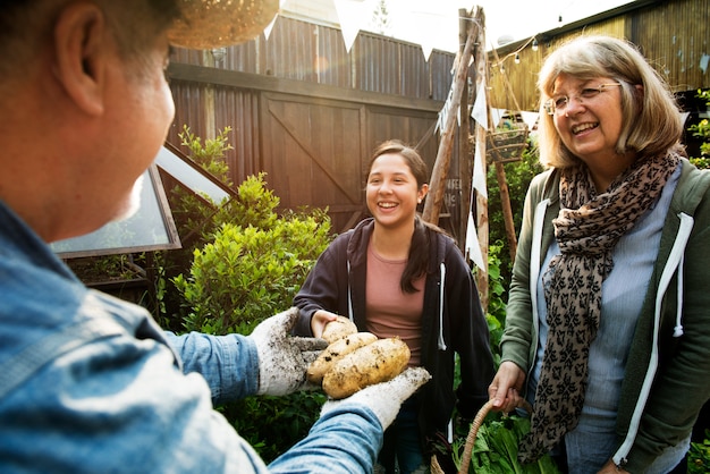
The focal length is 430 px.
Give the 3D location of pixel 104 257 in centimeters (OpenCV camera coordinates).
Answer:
(-214, 18, 366)

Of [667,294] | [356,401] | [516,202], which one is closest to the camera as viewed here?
[356,401]

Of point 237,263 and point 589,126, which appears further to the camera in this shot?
point 237,263

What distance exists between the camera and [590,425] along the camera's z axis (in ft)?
5.93

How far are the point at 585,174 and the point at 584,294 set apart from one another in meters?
0.59

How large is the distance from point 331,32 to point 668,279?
758 cm

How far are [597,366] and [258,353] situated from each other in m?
1.38

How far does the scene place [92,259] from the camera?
3619 millimetres

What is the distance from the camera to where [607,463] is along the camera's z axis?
1692 millimetres

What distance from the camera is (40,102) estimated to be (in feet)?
1.81

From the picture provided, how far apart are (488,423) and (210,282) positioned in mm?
1976

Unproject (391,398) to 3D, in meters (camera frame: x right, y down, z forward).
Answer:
(0.11, 0.50, 1.32)

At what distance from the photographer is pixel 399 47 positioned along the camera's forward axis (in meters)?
8.89

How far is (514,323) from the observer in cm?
218

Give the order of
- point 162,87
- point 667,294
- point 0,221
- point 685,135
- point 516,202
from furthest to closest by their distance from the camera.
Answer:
1. point 516,202
2. point 685,135
3. point 667,294
4. point 162,87
5. point 0,221

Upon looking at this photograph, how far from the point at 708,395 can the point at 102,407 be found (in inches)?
76.2

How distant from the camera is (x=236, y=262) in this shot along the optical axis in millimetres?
2887

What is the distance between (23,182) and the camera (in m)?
0.56

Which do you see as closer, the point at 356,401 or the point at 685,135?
the point at 356,401

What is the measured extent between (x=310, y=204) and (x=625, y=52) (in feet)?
20.6

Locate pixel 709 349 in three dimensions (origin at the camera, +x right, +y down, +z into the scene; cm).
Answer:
(126, 40, 153)

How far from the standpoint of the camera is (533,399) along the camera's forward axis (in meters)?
2.06

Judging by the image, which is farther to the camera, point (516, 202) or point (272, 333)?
point (516, 202)
